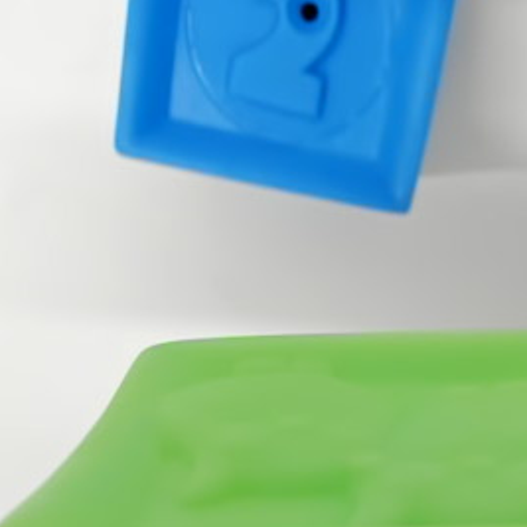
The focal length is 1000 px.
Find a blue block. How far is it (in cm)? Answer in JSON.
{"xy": [295, 6], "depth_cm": 16.9}
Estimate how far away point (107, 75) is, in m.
0.22
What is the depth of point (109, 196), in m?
0.23
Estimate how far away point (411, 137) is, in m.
0.17
